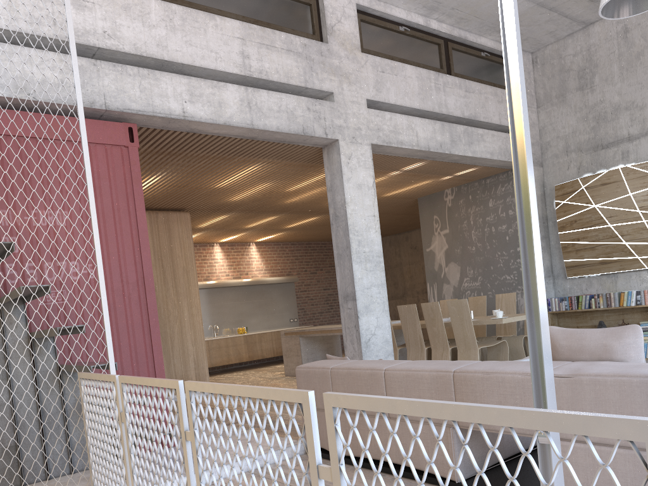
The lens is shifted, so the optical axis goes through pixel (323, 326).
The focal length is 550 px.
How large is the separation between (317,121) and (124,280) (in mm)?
2960

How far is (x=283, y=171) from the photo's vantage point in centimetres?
784

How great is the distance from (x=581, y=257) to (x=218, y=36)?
6.35 m

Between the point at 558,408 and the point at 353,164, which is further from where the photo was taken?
the point at 353,164

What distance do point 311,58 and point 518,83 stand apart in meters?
4.80

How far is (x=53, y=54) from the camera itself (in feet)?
15.6

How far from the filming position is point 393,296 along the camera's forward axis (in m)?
17.0

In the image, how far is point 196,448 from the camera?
7.74 feet

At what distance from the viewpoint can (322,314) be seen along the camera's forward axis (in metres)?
16.3

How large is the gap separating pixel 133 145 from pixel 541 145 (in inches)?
273

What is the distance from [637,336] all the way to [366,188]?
14.7 ft

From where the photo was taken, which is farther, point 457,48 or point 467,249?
point 467,249

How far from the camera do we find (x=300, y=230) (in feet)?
44.7

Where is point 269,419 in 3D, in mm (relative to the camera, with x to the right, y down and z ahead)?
(-184, 311, 1865)

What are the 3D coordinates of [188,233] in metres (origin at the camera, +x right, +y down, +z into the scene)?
(-2.35, -1.61, 9.60)

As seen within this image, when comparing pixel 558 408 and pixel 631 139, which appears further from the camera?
pixel 631 139

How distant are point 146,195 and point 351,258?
3624 millimetres

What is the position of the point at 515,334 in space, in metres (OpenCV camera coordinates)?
(2.94, 0.12, 8.54)

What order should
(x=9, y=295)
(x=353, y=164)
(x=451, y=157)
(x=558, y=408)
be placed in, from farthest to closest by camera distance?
1. (x=451, y=157)
2. (x=353, y=164)
3. (x=9, y=295)
4. (x=558, y=408)

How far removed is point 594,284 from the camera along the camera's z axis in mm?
8863

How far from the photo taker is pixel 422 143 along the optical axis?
24.8ft

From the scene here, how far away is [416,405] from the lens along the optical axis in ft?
4.31

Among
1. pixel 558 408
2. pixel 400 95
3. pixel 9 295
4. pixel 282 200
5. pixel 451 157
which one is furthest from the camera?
pixel 282 200
